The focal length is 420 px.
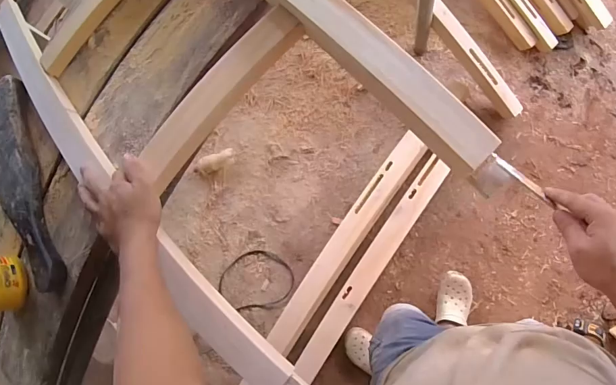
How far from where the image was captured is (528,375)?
323 millimetres

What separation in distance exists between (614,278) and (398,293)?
0.971m

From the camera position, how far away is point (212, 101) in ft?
1.765

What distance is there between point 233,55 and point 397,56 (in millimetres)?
223

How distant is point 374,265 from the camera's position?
1.259 metres

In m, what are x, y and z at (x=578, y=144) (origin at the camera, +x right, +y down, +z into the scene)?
(0.906, -0.190, 1.200)

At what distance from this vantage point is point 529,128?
4.100 ft

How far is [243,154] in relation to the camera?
4.690ft

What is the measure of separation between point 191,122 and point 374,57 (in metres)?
0.249

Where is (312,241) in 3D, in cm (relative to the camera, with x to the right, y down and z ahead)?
(1.3, 15.7, 135.8)

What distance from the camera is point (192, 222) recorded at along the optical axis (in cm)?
144.5

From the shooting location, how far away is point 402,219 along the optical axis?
124.9 centimetres

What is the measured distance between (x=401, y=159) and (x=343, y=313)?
508 millimetres

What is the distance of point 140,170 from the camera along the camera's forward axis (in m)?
0.521

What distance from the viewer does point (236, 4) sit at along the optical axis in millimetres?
594

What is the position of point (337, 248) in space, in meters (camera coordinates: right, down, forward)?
(0.090, 0.170, 1.266)
